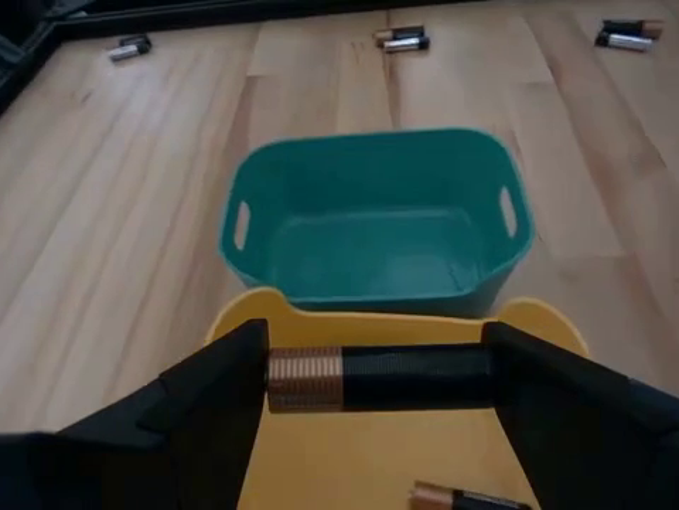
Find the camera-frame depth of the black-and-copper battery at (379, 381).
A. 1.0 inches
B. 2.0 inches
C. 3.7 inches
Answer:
C
